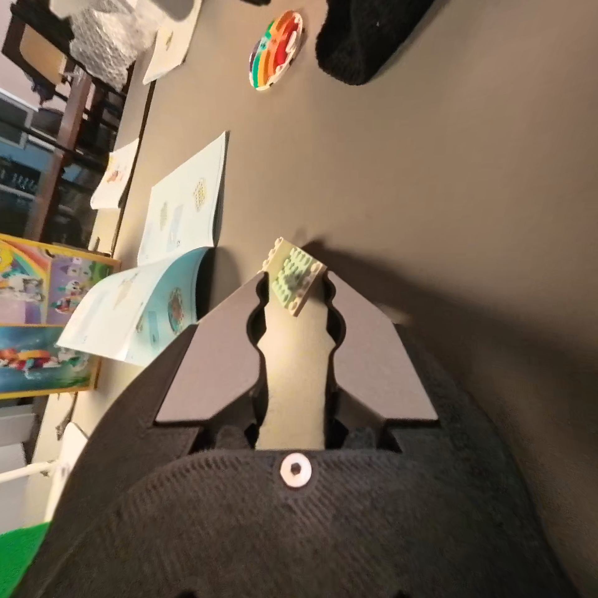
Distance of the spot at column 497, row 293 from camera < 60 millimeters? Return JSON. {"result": false}
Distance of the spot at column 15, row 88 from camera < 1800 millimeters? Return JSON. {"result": false}
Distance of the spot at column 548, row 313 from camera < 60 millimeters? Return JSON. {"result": false}
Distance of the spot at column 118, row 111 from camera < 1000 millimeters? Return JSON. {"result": false}
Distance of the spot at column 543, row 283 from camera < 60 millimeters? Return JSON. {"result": false}
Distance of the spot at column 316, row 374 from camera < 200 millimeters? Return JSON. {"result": true}
